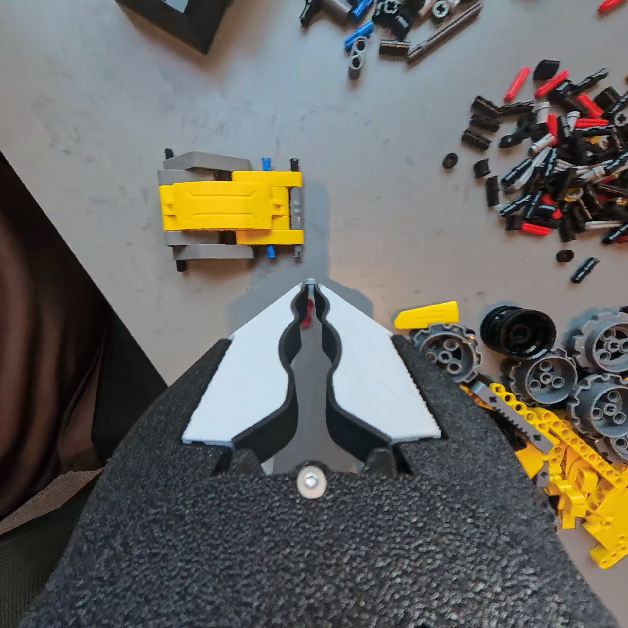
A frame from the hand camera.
distance camera to the yellow-and-grey sub-assembly seen at (231, 207)	14.3 centimetres
excess range of the point at (93, 113) relative to the point at (378, 392)	7.8 centimetres
depth at the table seen at (102, 102)	15.2 centimetres
depth at the point at (2, 105)	15.3 centimetres
